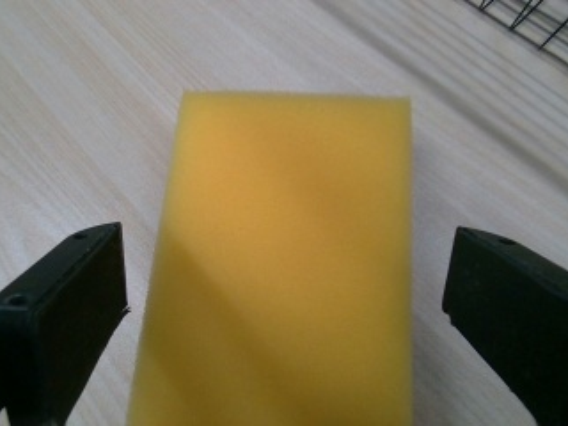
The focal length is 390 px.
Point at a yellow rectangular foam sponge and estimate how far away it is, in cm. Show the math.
Position in the image: (276, 341)
Opposite edges: (155, 259), (409, 259)
Size in the image = 409 - 155 = 254 px
Physical size ~ 6.9 cm
Distance from the camera = focal length * physical size / size in the image = 390 * 6.9 / 254 = 10.6 cm
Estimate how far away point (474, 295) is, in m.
0.084
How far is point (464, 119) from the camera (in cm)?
13.9
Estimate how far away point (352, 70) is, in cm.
15.0
